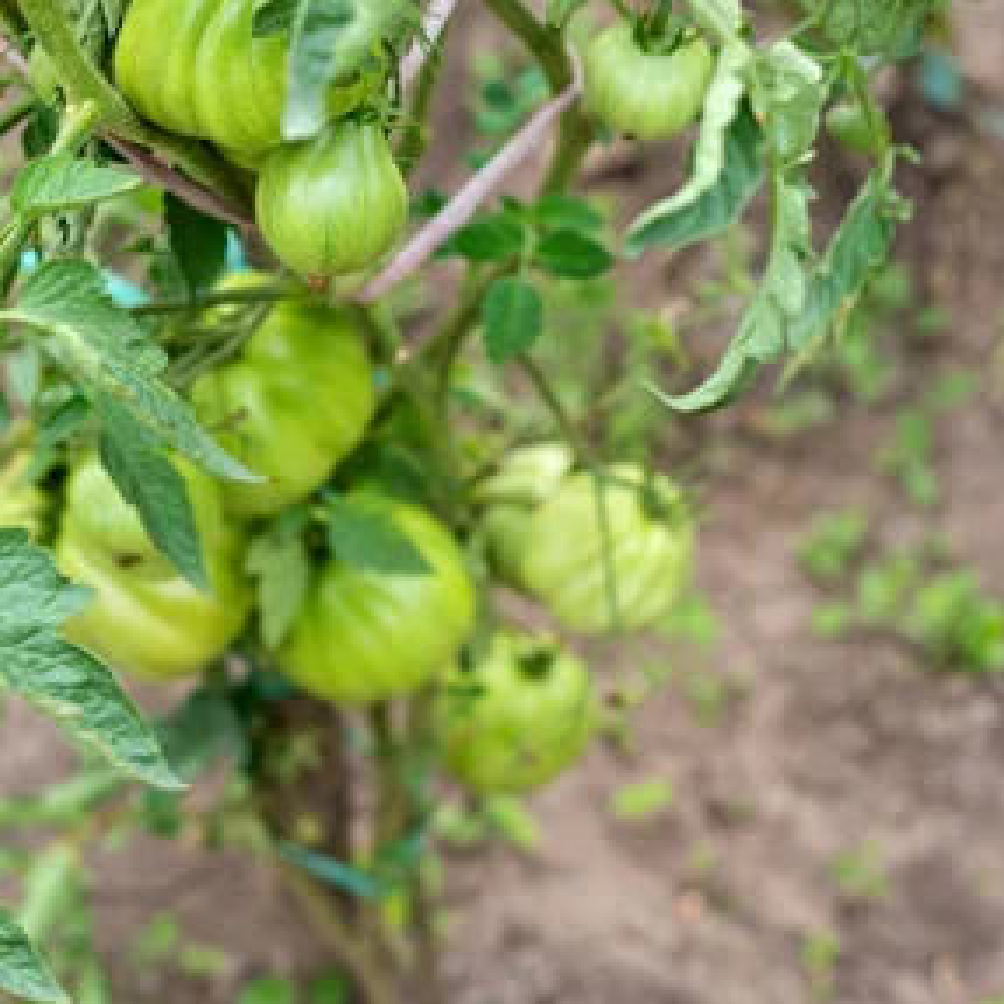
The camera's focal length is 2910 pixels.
teleop here, will the ripening tomato at (288, 404) fit between the pads at 0.04 m open?
No
Is the unripe tomato fruit at (208, 54) farther from the camera than the ripening tomato at (288, 404), or is it the other way around?
The ripening tomato
Width across the green tomato at (138, 571), please. Use meters. Roughly is fine.
Roughly 0.07 m
How far away does the green tomato at (138, 571) sit from the point where this was shot, in meters? Roughly is fine.
Roughly 0.88 m
